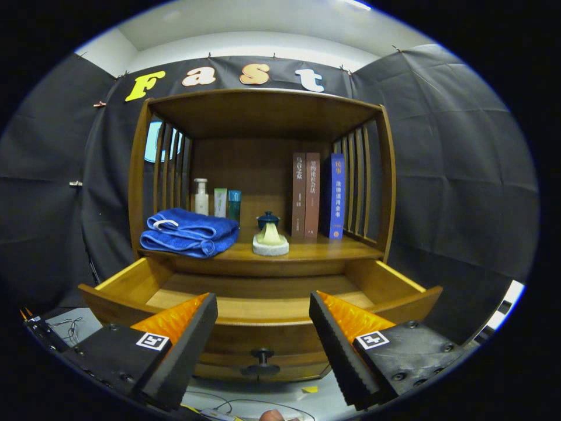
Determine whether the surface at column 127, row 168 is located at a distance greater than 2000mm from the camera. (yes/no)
No.
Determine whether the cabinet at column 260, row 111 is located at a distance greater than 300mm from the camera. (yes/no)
Yes.
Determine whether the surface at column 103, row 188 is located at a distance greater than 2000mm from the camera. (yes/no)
No.
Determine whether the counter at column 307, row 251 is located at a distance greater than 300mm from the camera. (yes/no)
Yes.
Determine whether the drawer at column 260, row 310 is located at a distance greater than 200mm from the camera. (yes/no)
Yes.
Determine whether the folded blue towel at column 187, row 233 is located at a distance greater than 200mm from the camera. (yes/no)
Yes.
